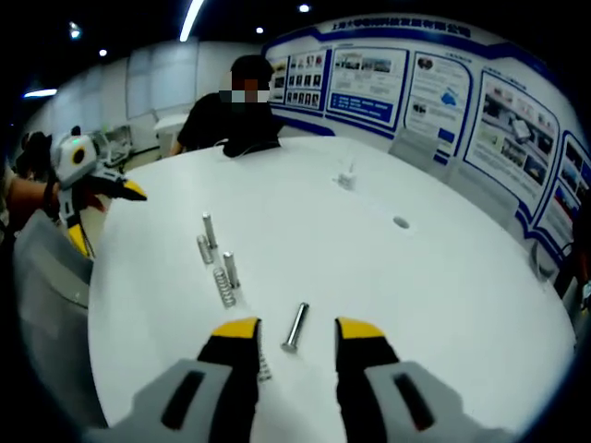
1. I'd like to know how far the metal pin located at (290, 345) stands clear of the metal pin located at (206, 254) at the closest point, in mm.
135
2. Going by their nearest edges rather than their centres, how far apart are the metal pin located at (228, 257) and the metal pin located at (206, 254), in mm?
51
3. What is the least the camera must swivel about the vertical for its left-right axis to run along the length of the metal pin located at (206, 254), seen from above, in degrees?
58
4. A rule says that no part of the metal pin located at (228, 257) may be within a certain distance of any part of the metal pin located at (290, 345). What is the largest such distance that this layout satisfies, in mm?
78
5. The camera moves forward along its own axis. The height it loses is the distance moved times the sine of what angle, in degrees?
36
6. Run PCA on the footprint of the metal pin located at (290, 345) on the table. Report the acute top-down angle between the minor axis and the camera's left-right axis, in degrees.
14
